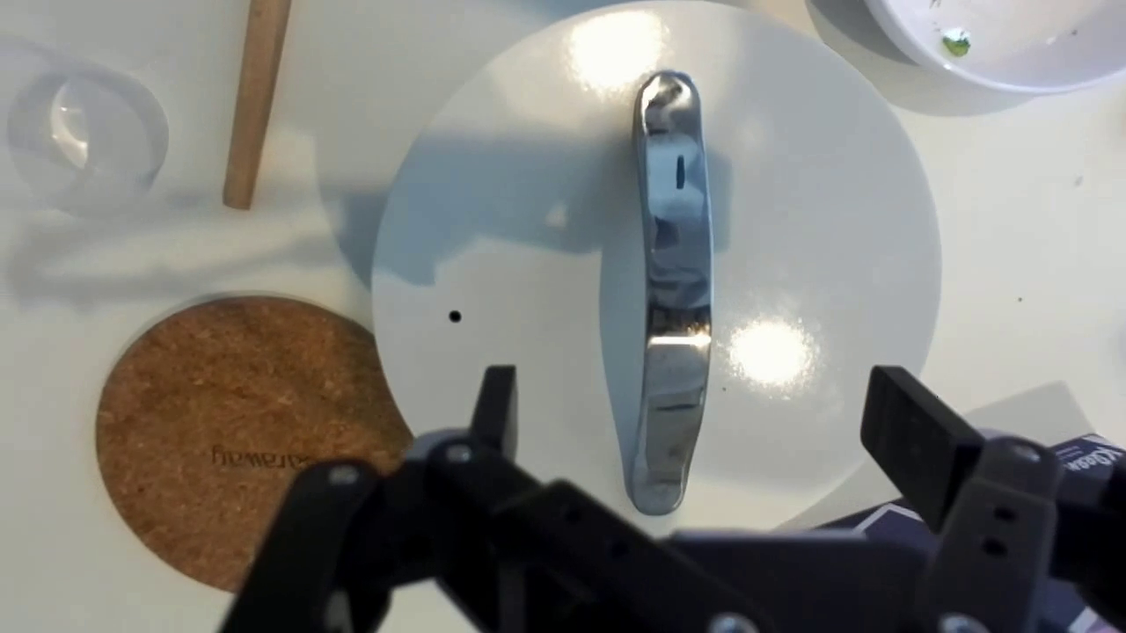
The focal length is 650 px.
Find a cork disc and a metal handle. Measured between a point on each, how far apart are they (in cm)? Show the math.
Cork disc: at (244, 394), depth ≈ 34.9 cm
Metal handle: at (666, 117), depth ≈ 19.4 cm
Difference across the image ≈ 22.8 cm
Depth difference = 34.9 − 19.4 = 15.5 cm
Straight-line distance = √(difference across the image² + depth difference²) = √(22.8² + 15.5²) = 27.6 cm
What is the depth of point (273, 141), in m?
0.327
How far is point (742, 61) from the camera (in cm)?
20.6
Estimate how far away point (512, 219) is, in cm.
21.3
